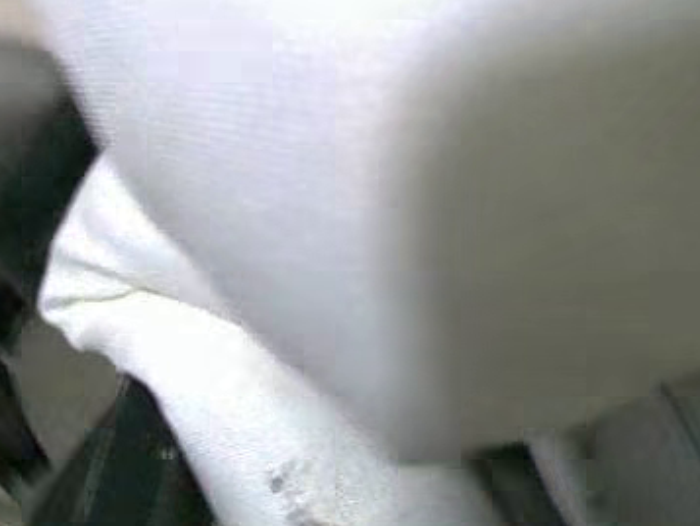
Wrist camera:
I want to know how far the surface at x=299, y=477 is from the camera. In mm, please. Spell it out. Answer: seventy-one millimetres
distance from camera to the surface at x=479, y=521 (mm)? Spell it out. Answer: sixty-eight millimetres
Quick one: depth of the surface at x=330, y=452 (mm)? Spell it out. Answer: seventy-one millimetres
Please verify whether the lens is less than 120 millimetres from the surface at x=428, y=328. Answer: yes
Measure how far the surface at x=479, y=521 and the surface at x=295, y=509 are from each other. In mm, please. Spell it out. Answer: sixteen millimetres
